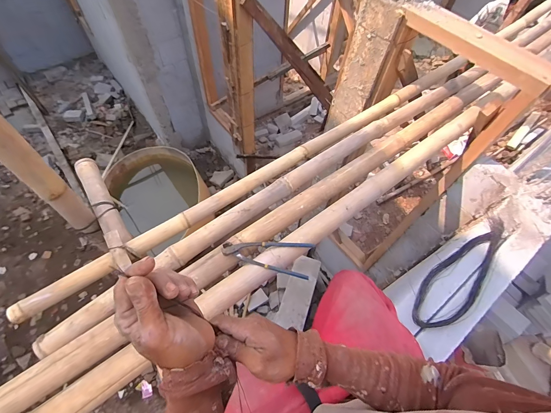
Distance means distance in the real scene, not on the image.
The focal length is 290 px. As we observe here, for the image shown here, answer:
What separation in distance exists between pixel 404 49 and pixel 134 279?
3.795 ft

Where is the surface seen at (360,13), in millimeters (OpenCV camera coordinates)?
(310, -702, 1049)

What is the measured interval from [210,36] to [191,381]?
264.9 cm

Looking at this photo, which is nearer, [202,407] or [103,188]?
[202,407]

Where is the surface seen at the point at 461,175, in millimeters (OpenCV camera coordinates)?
(712, -117, 1107)

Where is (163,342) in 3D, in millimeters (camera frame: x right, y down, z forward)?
(-98, 119, 253)

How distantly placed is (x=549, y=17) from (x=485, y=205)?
1165 millimetres

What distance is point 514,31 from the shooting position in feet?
5.120

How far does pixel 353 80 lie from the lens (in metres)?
1.231

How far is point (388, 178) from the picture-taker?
0.834 meters

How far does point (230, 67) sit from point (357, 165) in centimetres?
156.3

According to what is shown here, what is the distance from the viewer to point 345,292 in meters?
0.727

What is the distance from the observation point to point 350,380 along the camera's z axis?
14.03 inches

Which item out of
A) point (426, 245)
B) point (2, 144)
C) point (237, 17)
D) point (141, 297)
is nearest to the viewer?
point (141, 297)

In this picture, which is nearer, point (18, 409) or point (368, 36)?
point (18, 409)

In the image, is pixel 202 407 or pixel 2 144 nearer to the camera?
pixel 202 407

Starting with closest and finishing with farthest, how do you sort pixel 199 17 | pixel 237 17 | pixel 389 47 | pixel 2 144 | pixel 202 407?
pixel 202 407 → pixel 2 144 → pixel 389 47 → pixel 237 17 → pixel 199 17

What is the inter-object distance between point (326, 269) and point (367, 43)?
6.817 feet

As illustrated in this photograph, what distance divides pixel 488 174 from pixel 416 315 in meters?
0.627

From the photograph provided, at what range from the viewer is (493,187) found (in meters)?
1.026

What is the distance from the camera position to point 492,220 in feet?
2.943

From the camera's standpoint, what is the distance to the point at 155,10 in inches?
89.87

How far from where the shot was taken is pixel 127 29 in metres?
2.235
